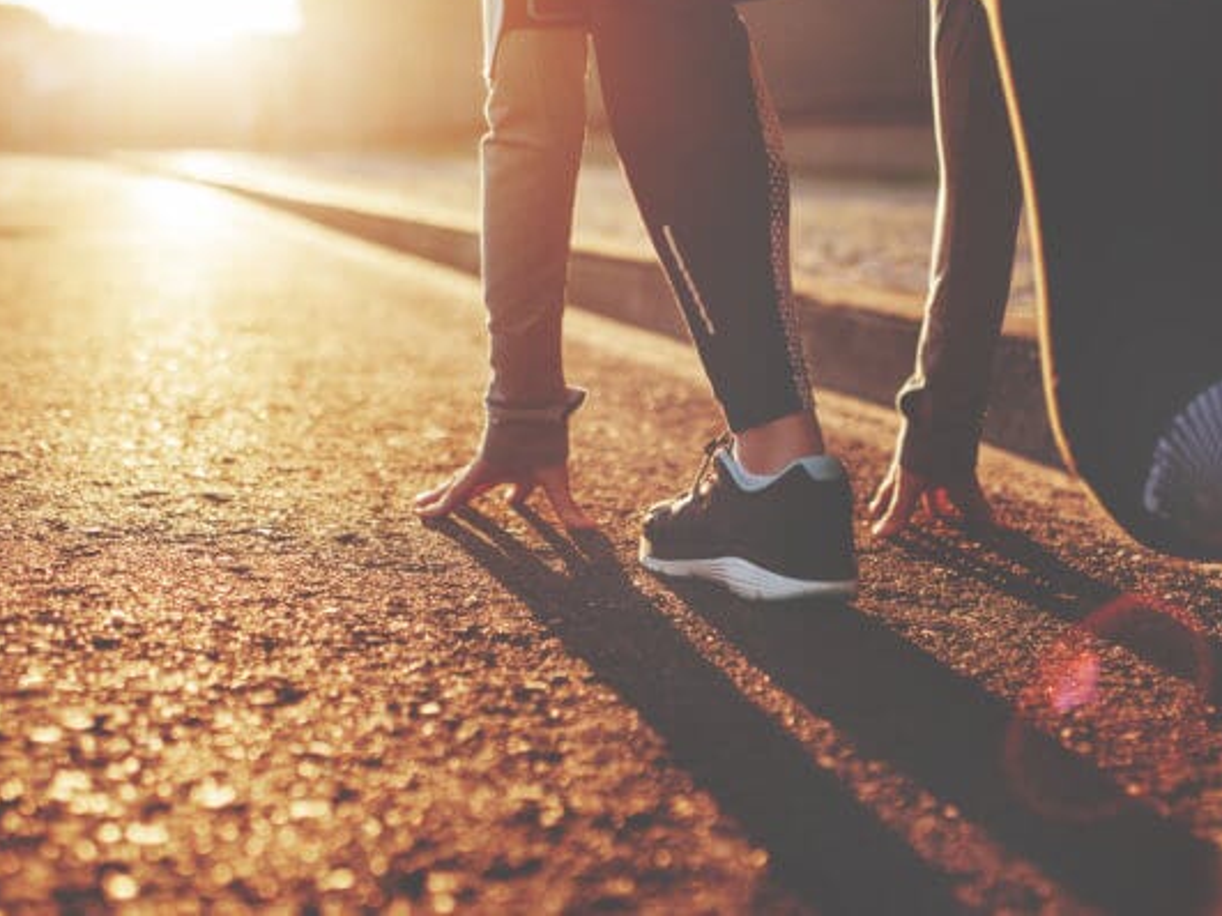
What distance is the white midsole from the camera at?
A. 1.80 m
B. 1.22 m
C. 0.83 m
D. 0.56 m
A
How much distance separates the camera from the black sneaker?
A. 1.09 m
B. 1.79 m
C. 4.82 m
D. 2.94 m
B
